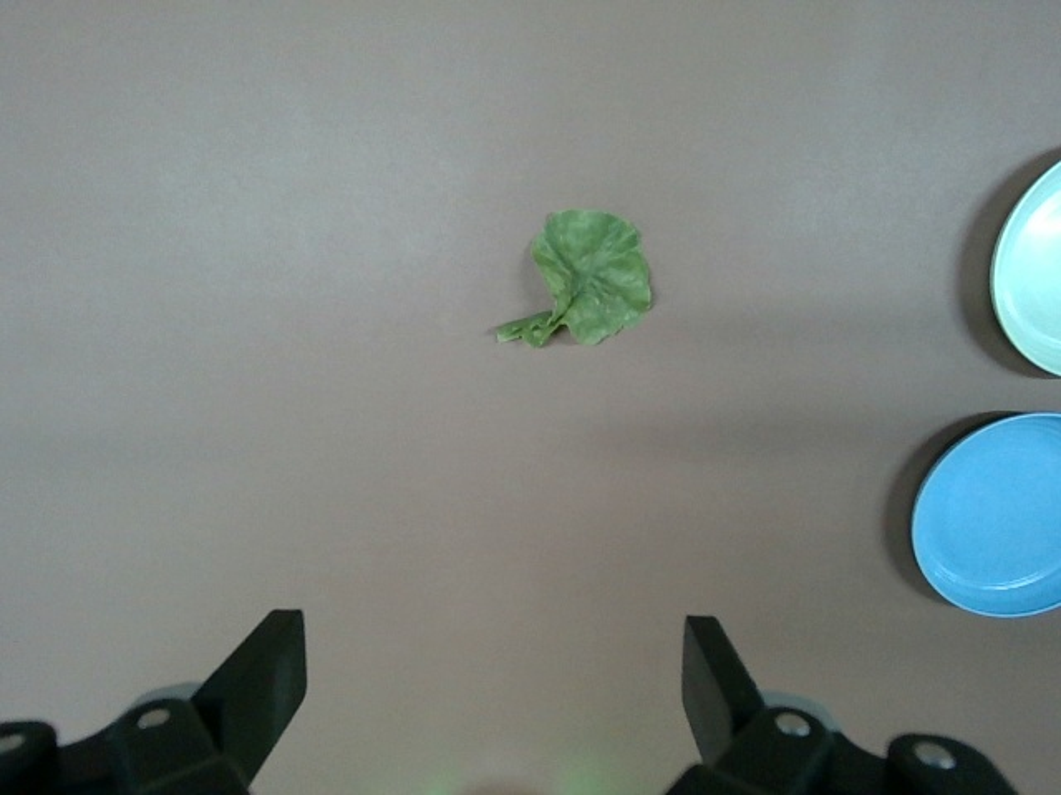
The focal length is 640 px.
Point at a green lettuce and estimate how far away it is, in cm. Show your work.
Location: (584, 282)
Opposite edges: (574, 209), (574, 338)
Size in pixels = 338 − 209 = 129 px
Physical size ≈ 10.7 cm
Depth = focal length × physical size / size in pixels = 640 × 10.7 / 129 = 53.1 cm
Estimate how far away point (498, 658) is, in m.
0.632
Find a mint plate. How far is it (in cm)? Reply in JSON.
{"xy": [1031, 265], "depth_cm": 54.2}
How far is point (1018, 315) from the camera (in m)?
0.547
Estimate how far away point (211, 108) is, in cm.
52.6
